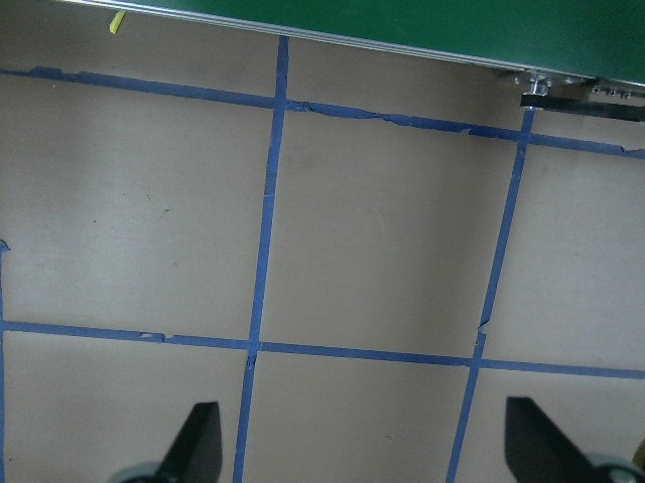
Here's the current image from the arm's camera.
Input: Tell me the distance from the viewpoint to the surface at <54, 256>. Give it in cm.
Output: 44.1 centimetres
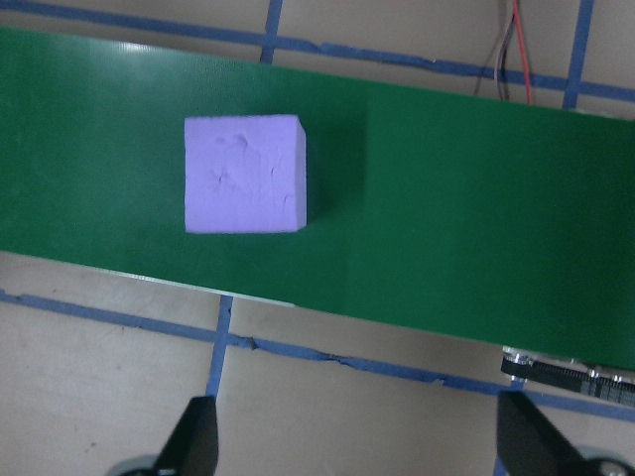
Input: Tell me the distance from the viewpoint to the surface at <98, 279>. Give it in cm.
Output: 38.0 centimetres
